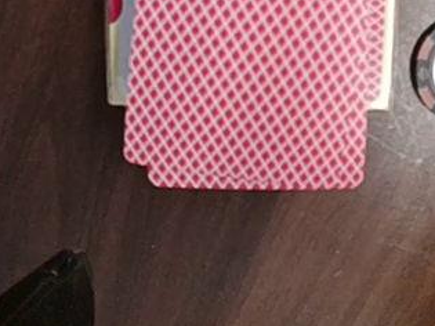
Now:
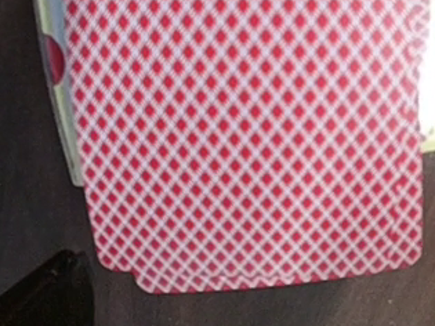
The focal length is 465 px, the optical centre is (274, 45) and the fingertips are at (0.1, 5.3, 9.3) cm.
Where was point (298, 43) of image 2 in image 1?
[284, 16]
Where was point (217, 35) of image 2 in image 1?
[233, 3]
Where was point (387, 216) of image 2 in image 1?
[339, 141]
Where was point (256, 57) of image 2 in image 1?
[256, 21]
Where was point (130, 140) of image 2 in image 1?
[161, 68]
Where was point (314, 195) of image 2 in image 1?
[288, 125]
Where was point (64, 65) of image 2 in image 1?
[122, 8]
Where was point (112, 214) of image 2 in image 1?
[139, 120]
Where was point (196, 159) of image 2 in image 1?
[205, 88]
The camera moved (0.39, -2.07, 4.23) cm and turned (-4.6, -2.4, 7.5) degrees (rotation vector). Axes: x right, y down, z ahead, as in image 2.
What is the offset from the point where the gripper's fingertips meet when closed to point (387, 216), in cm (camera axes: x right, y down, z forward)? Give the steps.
In image 1: (339, 141)
Lens distortion: large, but it has little effect on this depth
Without the rotation = (339, 141) rotated by (4.6, 2.4, -7.5) degrees = (368, 93)
Disparity in y = 93 − 216 = -123 px
Pixels from centre = 93 − 45 = 48 px
Depth = (focal length × move down − pixels from centre × move ahead) ÷ disparity = (465 × (-2.07) − 48 × 4.23) ÷ (-123) = (-962.55 − 203.04) ÷ (-123) = -1165.59 ÷ (-123) = 9.5 cm
Right of the camera ≈ 2.5 cm
Down from the camera ≈ 3.7 cm
Offset = (right, down, depth) − fingertips = (2.5, 3.7, 9.5) − (0.1, 5.3, 9.3) = (2.4, -1.6, 0.2) cm
Is that point where the fingertips would close? maybe
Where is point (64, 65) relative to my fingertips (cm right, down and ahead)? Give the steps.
In image 1: (122, 8)
Lens distortion: large, but it has little effect on this depth
Without the rotation = (122, 8) rotated by (4.6, 2.4, -7.5) degrees = (136, -10)
Disparity in y = -10 − 65 = -75 px
Pixels from centre = -10 − 45 = -55 px
Depth = (focal length × move down − pixels from centre × move ahead) ÷ disparity = (465 × (-2.07) − (-55) × 4.23) ÷ (-75) = (-962.55 − (-232.65)) ÷ (-75) = -729.9 ÷ (-75) = 9.7 cm
Right of the camera ≈ -4.7 cm
Down from the camera ≈ 0.5 cm
Offset = (right, down, depth) − fingertips = (-4.7, 0.5, 9.7) − (0.1, 5.3, 9.3) = (-4.8, -4.8, 0.4) cm
Is that point where the fingertips would close? no
